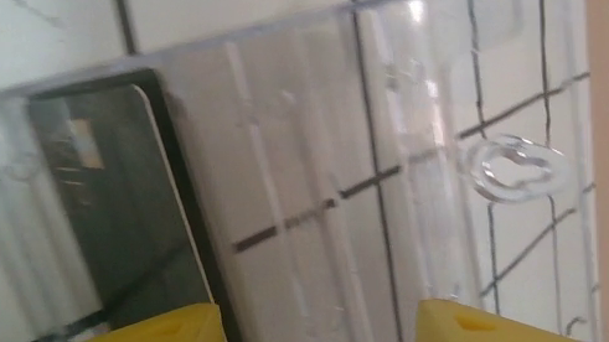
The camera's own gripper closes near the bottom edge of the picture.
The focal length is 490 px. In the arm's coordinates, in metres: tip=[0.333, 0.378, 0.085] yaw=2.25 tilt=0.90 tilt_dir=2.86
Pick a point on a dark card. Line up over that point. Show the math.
Dark card: at (123, 203)
Going straight down, the gripper lands at: (145, 267)
Error right in the image ≈ -0.021 m
Error up in the image ≈ 0.023 m
Image right, in the arm's axes = (cos(yaw), sin(yaw)) = (cos(2.25), sin(2.25)) = (-0.628, 0.778)
Image up, in the arm's axes = (-sin(yaw), cos(yaw)) = (-0.778, -0.628)
Move = error right × image right + error up × image up = -0.021 × (-0.628, 0.778) + 0.023 × (-0.778, -0.628) = (-0.005, -0.031) m
Target = tip + move = (0.333, 0.378) + (-0.005, -0.031) = (0.328, 0.347) m
Distance to move = √((-0.005)² + (-0.031)²) = 0.031 m
Lined up already (within 0.02 m)? 0.031 ≥ 0.02, so no
